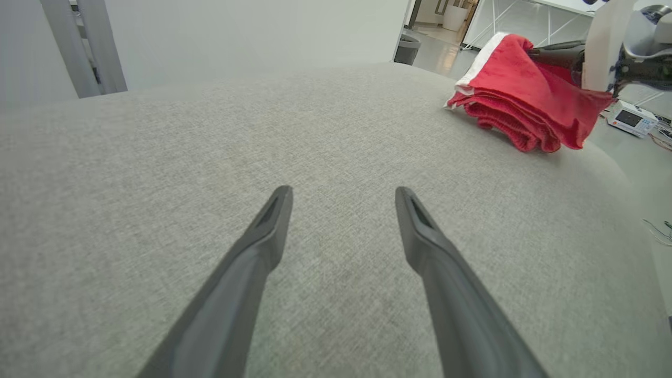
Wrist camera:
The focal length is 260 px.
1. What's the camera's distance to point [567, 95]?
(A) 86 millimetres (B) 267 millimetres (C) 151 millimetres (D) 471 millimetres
B
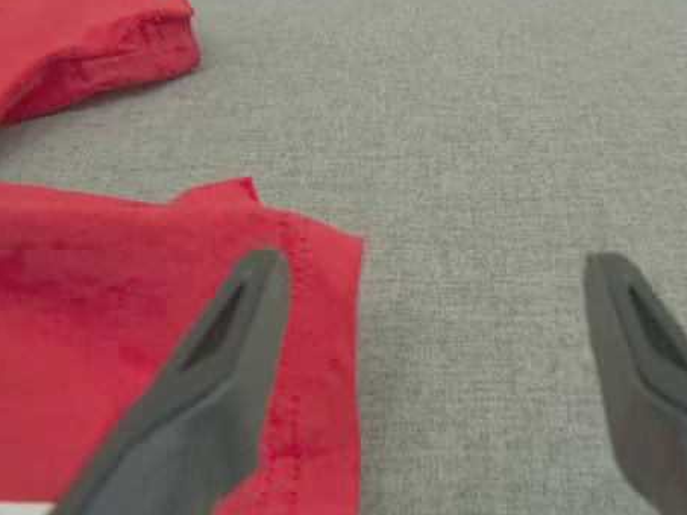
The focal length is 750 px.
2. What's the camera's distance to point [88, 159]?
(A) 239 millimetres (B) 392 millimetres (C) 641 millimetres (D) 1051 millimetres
A
